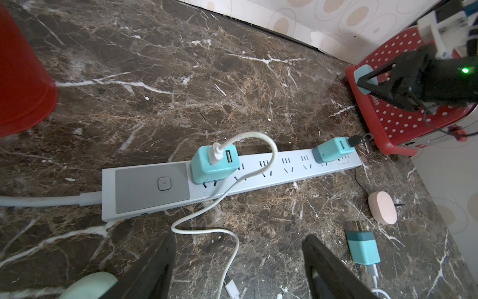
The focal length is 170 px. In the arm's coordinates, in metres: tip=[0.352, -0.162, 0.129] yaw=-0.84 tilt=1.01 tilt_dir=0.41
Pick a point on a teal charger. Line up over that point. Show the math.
Teal charger: pixel (334, 148)
Going straight down, the gripper lands at: (191, 241)
Gap right in the picture ≈ 0.185 m
Gap up in the picture ≈ 0.116 m
Picture right, in the arm's axes = (cos(yaw), sin(yaw)) = (cos(-0.84), sin(-0.84)) = (0.667, -0.745)
Picture up, in the arm's axes = (-sin(yaw), cos(yaw)) = (0.745, 0.667)
Move = gap right × picture right + gap up × picture up = 0.185 × (0.667, -0.745) + 0.116 × (0.745, 0.667) = (0.210, -0.060) m
Target = tip + move = (0.352, -0.162) + (0.210, -0.060) = (0.562, -0.222) m
Length of the move = √(0.210² + (-0.060)²) = 0.218 m
Lined up to begin with (within 0.02 m)? 0.218 ≥ 0.02, so no
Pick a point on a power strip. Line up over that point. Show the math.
Power strip: pixel (143, 189)
Going straight down, the gripper lands at: (191, 241)
Gap right in the picture ≈ -0.058 m
Gap up in the picture ≈ 0.043 m
Picture right, in the arm's axes = (cos(yaw), sin(yaw)) = (cos(-0.84), sin(-0.84)) = (0.667, -0.745)
Picture up, in the arm's axes = (-sin(yaw), cos(yaw)) = (0.745, 0.667)
Move = gap right × picture right + gap up × picture up = -0.058 × (0.667, -0.745) + 0.043 × (0.745, 0.667) = (-0.007, 0.072) m
Target = tip + move = (0.352, -0.162) + (-0.007, 0.072) = (0.345, -0.090) m
Length of the move = √((-0.007)² + 0.072²) = 0.072 m
Lined up to begin with (within 0.02 m)? 0.072 ≥ 0.02, so no
